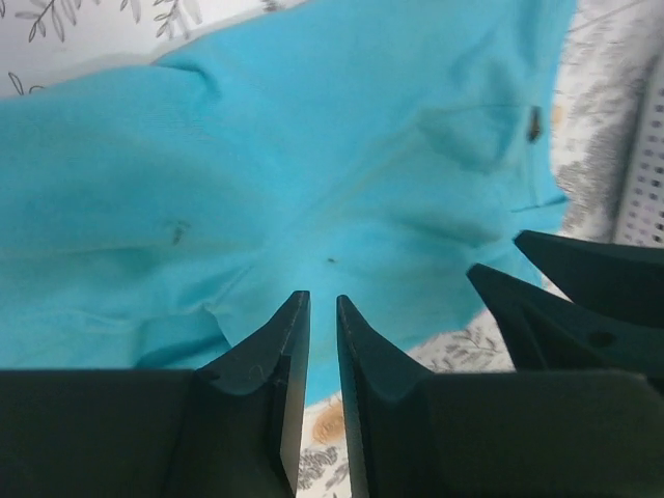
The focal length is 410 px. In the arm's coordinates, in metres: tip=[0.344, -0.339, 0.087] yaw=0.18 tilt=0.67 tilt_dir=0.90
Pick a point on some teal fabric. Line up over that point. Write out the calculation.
Teal fabric: pixel (330, 147)
Going straight down, the gripper lands at: (270, 255)
Offset right in the picture: about 0.032 m
Offset up in the picture: about 0.044 m
Picture right, in the arm's axes = (cos(yaw), sin(yaw)) = (cos(0.18), sin(0.18)) = (0.984, 0.179)
Picture up, in the arm's axes = (-sin(yaw), cos(yaw)) = (-0.179, 0.984)
Move = offset right * picture right + offset up * picture up = 0.032 * (0.984, 0.179) + 0.044 * (-0.179, 0.984) = (0.024, 0.049) m
Target = tip + move = (0.344, -0.339) + (0.024, 0.049) = (0.368, -0.290) m
Length of the move = sqrt(0.024^2 + 0.049^2) = 0.055 m
Lined up before the move (within 0.02 m)? 0.055 >= 0.02, so no
